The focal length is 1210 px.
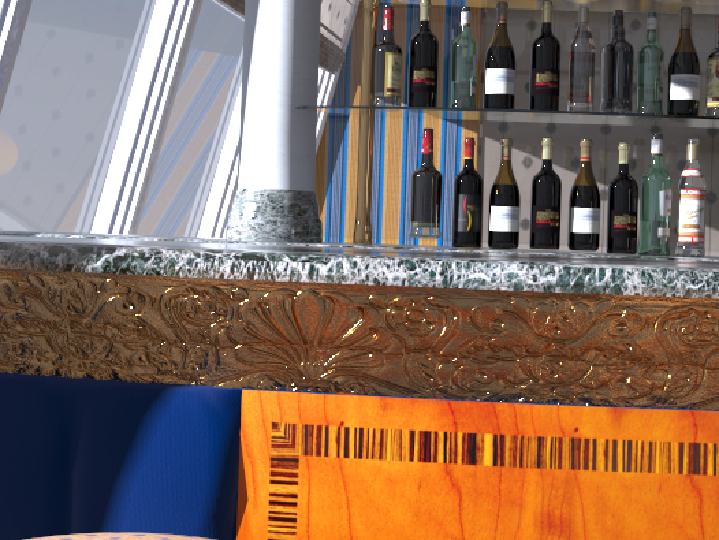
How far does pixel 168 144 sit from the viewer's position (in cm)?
2817

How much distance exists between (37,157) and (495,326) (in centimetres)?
2591

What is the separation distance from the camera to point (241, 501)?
4.79ft

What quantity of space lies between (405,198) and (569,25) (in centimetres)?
55

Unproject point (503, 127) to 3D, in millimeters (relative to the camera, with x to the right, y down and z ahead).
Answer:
(329, -326, 2773)

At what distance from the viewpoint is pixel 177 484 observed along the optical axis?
1.45m

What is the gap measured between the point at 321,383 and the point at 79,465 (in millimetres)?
314

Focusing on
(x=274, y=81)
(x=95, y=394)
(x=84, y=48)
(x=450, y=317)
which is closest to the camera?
(x=450, y=317)

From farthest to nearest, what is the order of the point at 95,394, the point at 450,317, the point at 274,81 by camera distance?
1. the point at 274,81
2. the point at 95,394
3. the point at 450,317

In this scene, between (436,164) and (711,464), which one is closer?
(711,464)

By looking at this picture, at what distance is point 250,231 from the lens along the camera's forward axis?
8.89 feet

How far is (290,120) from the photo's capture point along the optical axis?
8.91 feet

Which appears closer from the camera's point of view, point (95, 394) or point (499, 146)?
point (95, 394)

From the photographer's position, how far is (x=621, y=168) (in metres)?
2.67

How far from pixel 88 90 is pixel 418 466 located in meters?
26.4

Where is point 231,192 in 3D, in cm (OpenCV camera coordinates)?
(-71, -44, 674)

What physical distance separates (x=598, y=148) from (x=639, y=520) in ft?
4.82

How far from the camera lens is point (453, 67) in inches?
104

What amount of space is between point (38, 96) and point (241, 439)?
25835 millimetres

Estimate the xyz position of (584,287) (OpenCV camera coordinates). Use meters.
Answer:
(0.25, 0.02, 1.36)

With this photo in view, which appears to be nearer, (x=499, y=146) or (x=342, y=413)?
(x=342, y=413)

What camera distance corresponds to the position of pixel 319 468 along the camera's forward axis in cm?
145

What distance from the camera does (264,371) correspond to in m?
1.45
